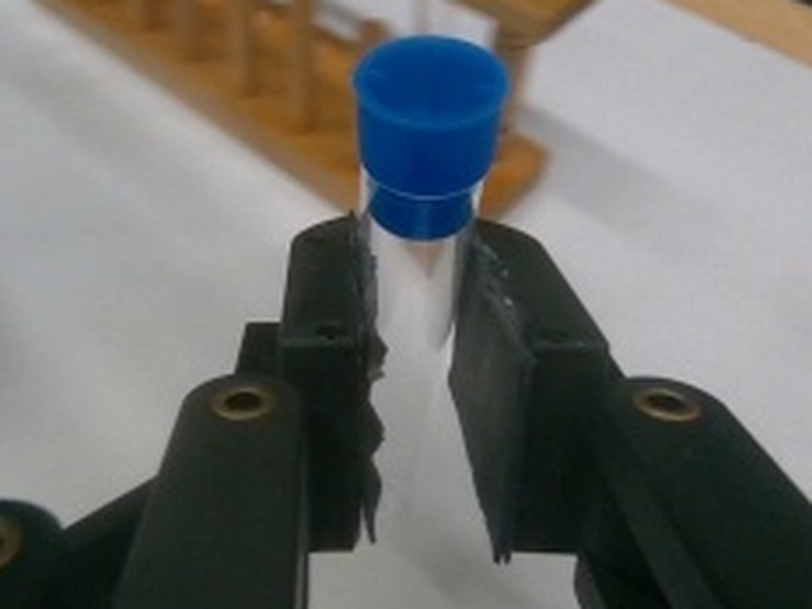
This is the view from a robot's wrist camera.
**Before I go further, how long is the upright blue-capped tube?**
0.019 meters

**How wide is the upright blue-capped tube where the fingers would close on it?**
0.011 meters

**Let me know the depth of the upright blue-capped tube.**
0.062 meters

